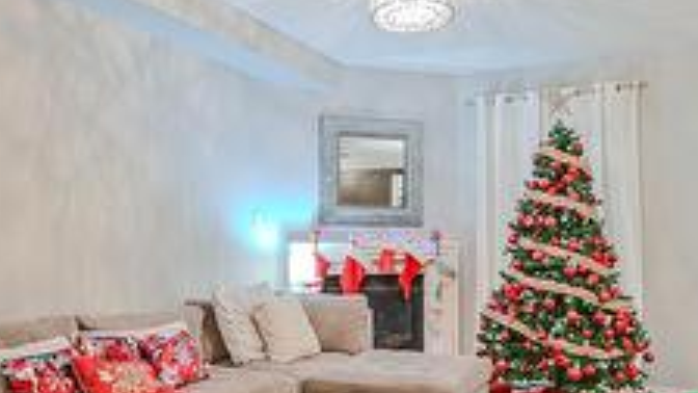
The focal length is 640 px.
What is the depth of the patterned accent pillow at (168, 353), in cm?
312.2
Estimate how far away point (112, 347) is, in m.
2.865
